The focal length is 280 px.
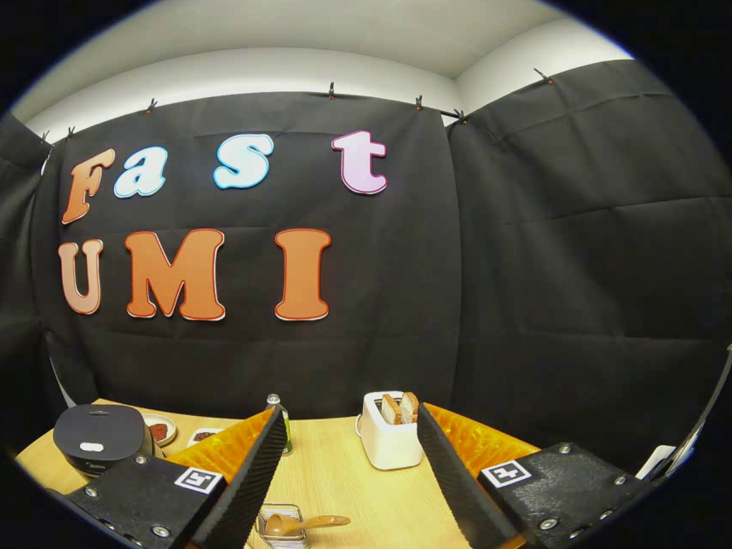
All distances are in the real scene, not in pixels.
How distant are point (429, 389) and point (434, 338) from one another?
0.748 feet

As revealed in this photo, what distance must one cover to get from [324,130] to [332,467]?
3.890ft

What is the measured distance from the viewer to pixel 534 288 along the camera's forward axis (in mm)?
704

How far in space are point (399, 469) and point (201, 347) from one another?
71.4 cm

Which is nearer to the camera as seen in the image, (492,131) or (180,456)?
(180,456)

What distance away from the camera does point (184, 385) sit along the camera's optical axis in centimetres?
70.6

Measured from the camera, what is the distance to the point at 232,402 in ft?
2.462

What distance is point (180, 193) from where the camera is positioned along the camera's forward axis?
71.6 centimetres

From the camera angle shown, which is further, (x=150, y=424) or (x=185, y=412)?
(x=185, y=412)

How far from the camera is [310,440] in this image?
0.630 metres

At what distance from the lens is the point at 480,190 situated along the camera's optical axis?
92.0 cm

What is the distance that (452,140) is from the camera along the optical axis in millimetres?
1041

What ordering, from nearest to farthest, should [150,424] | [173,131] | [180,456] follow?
[180,456] < [150,424] < [173,131]

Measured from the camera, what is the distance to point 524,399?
0.650 metres

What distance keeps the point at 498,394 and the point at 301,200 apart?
968 mm

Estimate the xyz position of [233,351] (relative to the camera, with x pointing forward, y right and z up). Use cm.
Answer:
(76.6, -42.0, -27.7)

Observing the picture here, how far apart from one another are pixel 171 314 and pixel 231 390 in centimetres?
35.0

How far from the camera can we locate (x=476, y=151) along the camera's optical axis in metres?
0.927

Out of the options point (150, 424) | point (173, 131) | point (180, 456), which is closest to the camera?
point (180, 456)

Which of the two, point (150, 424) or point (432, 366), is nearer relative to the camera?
point (150, 424)

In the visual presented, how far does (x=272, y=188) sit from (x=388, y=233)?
0.418 metres

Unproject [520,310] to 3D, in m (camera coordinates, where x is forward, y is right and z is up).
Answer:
(0.739, 0.478, -0.118)

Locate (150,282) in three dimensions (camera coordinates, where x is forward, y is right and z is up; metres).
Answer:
(0.681, -0.695, -0.018)
